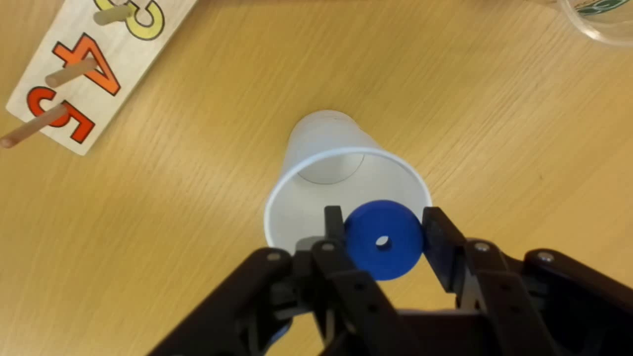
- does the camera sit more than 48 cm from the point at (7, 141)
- No.
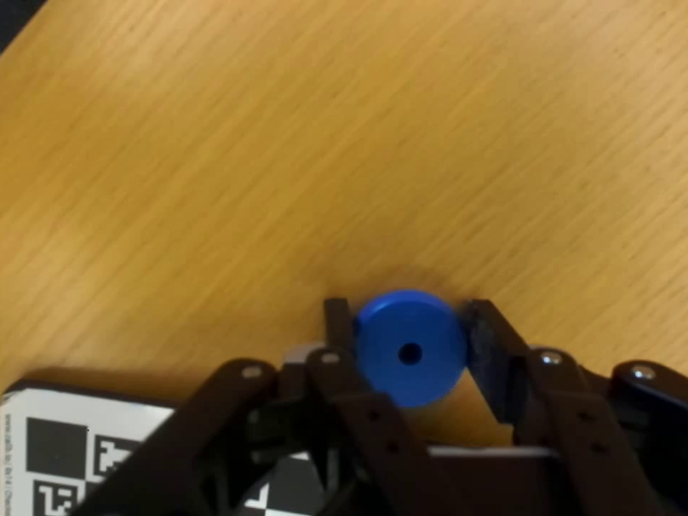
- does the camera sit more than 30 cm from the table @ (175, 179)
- No.
